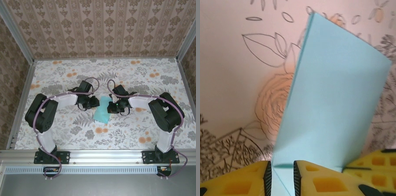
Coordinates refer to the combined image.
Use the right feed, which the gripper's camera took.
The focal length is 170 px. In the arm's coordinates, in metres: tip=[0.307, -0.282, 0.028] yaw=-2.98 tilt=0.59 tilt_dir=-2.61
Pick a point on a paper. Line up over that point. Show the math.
Paper: at (334, 96)
Where the gripper would land: (271, 157)
Gap right in the image ≈ 0.051 m
Gap up in the image ≈ 0.032 m
Image right, in the arm's axes = (cos(yaw), sin(yaw)) = (cos(-2.98), sin(-2.98)) = (-0.987, -0.161)
Image up, in the arm's axes = (-sin(yaw), cos(yaw)) = (0.161, -0.987)
Move = gap right × image right + gap up × image up = 0.051 × (-0.987, -0.161) + 0.032 × (0.161, -0.987) = (-0.045, -0.040) m
Goal = tip + move = (0.307, -0.282) + (-0.045, -0.040) = (0.262, -0.322) m
Length of the move = √((-0.045)² + (-0.040)²) = 0.060 m
Already lined up (within 0.02 m)? 0.060 ≥ 0.02, so no
